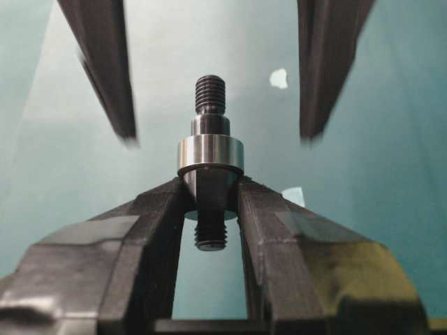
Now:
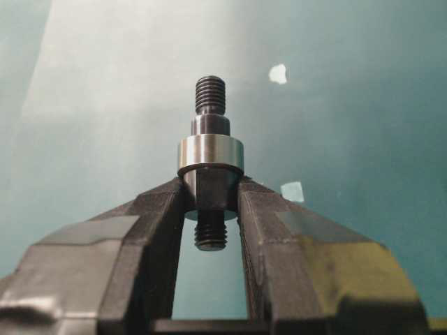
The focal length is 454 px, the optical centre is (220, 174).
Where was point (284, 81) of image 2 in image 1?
[285, 86]
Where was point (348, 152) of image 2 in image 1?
[348, 157]
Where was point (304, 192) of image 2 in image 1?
[305, 197]
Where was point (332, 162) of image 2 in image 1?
[333, 168]
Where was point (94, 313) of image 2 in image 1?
on the gripper
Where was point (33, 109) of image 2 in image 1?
[34, 113]
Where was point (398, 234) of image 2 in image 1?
[398, 239]
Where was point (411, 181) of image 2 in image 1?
[411, 186]
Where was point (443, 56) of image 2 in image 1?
[443, 62]
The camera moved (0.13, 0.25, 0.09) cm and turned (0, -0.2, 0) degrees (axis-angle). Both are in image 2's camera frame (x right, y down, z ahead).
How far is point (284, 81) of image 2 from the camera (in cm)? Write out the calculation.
Match in image 1: (285, 86)
Lens distortion: small
Corrected for the turn = (285, 86) rotated by (0, 0.2, 0) degrees = (287, 86)
Disparity in y = 86 - 81 = 5 px, too small to triangulate
Estimated depth: about 25.4 cm
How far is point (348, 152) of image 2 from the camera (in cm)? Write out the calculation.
Match in image 1: (348, 157)
Lens distortion: small
Corrected for the turn = (348, 157) rotated by (0, 0.2, 0) degrees = (350, 157)
Disparity in y = 157 - 152 = 5 px, too small to triangulate
Estimated depth: about 23.6 cm
